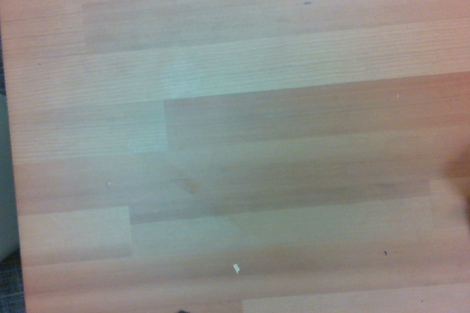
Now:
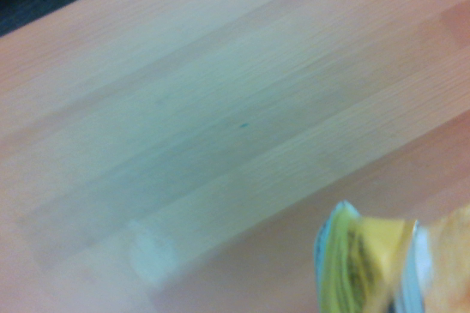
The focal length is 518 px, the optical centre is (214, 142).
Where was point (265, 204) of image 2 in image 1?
[294, 76]
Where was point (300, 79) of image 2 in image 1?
out of view
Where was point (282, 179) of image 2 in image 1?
[317, 61]
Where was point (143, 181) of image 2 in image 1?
[199, 15]
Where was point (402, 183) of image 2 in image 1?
[422, 107]
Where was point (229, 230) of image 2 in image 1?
[254, 85]
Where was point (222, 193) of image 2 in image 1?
[261, 52]
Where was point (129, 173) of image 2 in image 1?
[190, 4]
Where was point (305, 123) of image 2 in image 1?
[359, 21]
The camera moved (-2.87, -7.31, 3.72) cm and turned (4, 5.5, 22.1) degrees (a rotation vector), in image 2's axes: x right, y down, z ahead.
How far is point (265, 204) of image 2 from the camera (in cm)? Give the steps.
Match in image 1: (294, 76)
Lens distortion: small
Without the rotation = (294, 76) rotated by (-4, -5.5, -22.1) degrees = (221, 97)
Disparity in y = 97 - 204 = -107 px
Pixels from centre = 97 - 142 = -45 px
Depth = (focal length * move down - pixels from centre * move ahead) / disparity = (518 * (-7.31) - (-45) * 3.72) / (-107) = (-3786.58 - (-167.4)) / (-107) = -3619.18 / (-107) = 33.8 cm
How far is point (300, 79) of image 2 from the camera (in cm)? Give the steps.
Match in image 1: out of view, so can't triangulate
Estimated depth ≈ 35.1 cm
